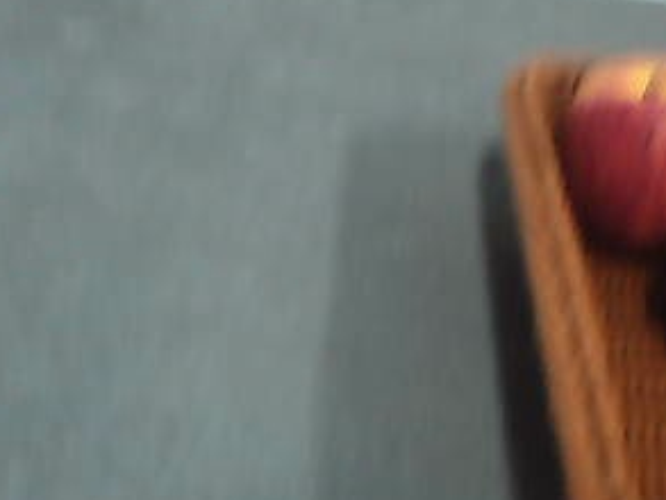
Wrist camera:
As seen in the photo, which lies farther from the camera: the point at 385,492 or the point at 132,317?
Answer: point at 132,317
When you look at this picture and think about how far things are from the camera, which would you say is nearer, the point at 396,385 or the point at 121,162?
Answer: point at 396,385
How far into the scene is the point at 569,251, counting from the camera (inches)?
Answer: 12.1
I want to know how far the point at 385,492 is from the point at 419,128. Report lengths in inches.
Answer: 9.3
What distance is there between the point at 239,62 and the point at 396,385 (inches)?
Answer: 9.7
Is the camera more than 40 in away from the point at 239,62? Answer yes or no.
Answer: no
